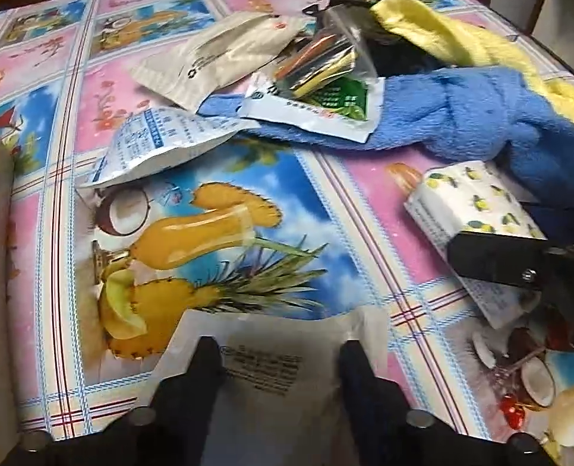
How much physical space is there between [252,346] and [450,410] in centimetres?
8.5

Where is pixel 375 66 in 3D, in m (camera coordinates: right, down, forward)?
(0.052, -0.099, 0.197)

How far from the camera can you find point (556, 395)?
0.125 meters

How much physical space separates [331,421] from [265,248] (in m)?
0.081

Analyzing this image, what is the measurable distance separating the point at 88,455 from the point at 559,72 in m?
0.462

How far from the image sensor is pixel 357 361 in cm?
10.7

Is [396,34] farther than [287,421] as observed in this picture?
Yes

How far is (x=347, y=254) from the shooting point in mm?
165

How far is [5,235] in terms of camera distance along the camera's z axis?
0.527 feet

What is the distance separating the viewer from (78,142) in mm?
208

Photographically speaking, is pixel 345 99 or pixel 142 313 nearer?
pixel 142 313

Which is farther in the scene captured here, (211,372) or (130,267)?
(130,267)

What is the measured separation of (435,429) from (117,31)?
1.371 ft

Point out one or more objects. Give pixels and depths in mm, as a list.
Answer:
- white pouch (271, 444): 111 mm
- table (57, 206): 177 mm

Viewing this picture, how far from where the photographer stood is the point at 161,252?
163 millimetres

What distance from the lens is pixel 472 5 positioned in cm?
35.5

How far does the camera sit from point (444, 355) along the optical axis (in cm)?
13.8

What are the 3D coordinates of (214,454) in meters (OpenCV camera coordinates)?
(-0.025, 0.077, 0.110)
